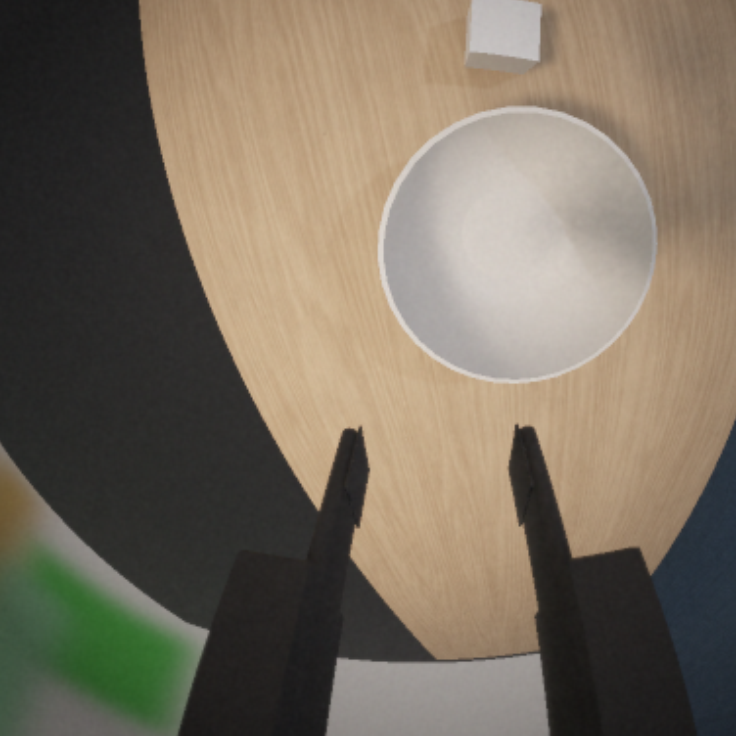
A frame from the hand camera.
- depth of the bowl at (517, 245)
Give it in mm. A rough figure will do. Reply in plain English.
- It's 223 mm away.
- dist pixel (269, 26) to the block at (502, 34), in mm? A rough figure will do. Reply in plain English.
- About 159 mm apart.
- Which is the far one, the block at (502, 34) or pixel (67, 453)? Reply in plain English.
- Pixel (67, 453), by depth.
